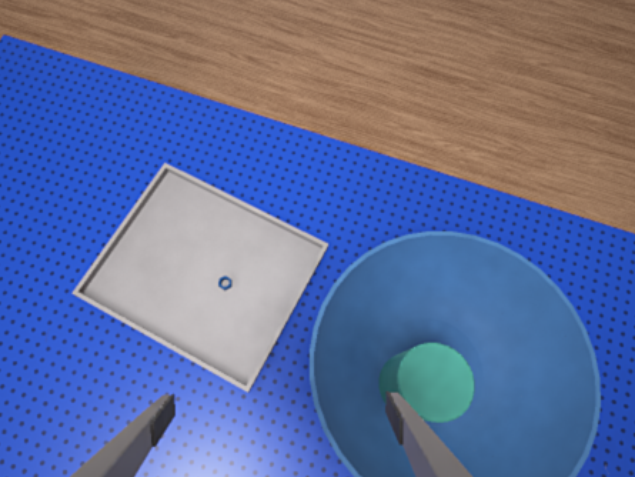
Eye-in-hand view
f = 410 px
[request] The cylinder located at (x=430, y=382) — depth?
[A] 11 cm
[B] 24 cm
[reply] [B]
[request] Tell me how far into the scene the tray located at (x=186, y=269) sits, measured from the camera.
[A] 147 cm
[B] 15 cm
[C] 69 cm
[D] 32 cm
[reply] [D]
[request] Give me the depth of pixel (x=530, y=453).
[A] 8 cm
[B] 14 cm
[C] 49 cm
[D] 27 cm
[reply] [D]
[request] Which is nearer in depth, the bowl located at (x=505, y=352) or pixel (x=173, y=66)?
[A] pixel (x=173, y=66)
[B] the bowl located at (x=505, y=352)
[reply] [B]
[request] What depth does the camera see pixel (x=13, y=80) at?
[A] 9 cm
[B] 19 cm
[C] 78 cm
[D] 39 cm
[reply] [D]
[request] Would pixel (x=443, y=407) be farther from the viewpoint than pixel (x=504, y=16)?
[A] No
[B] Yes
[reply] [A]
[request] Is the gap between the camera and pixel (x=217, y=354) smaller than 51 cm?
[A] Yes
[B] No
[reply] [A]
